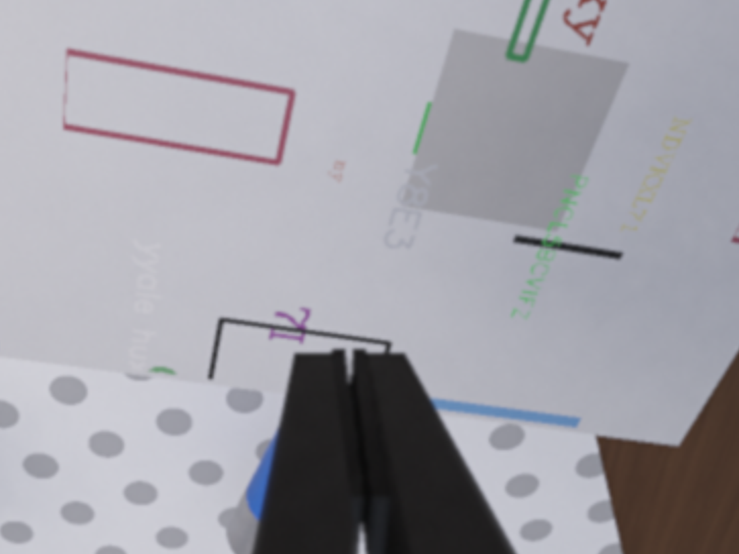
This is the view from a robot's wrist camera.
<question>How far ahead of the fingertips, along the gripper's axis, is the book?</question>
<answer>approximately 73mm</answer>
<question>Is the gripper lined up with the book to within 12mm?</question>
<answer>no</answer>
